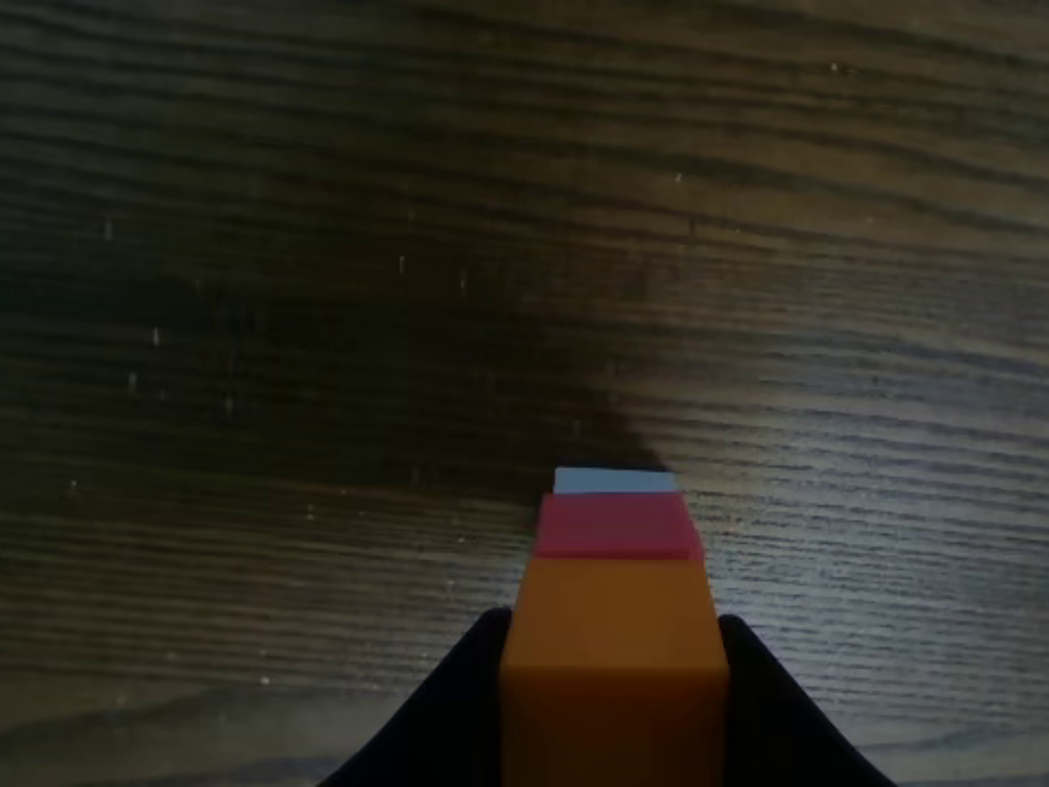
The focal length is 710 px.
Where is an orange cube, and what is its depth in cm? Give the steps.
Location: (615, 670)
Endpoints: (501, 673), (726, 673)
Span in pixels = 726 − 501 = 225 px
Actual span ≈ 2.5 cm
Depth = focal length × actual span ÷ span in pixels = 710 × 2.5 ÷ 225 = 7.9 cm
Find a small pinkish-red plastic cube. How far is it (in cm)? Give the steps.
Location: (597, 525)
Endpoints: (541, 524), (694, 526)
Span in pixels = √((694 − 541)² + (526 − 524)²) = 153 px
Actual span ≈ 2.5 cm
Depth = focal length × actual span ÷ span in pixels = 710 × 2.5 ÷ 153 = 11.6 cm
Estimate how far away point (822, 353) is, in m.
0.154
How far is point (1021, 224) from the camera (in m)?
0.151
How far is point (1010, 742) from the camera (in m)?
0.172
